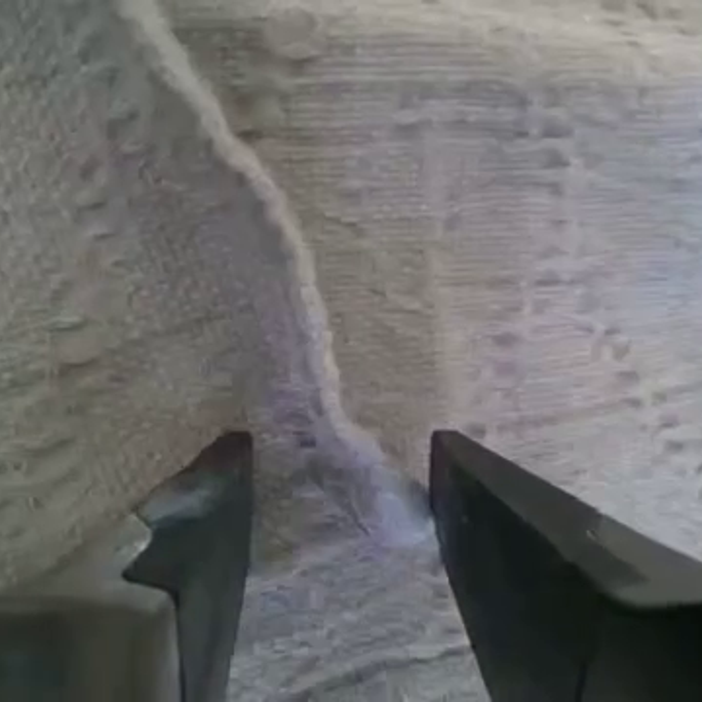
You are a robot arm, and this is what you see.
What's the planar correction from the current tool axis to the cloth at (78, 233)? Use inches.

To center the cloth at (78, 233) on the tool axis, the gripper moves 1.8 in to the left and 1.5 in up.

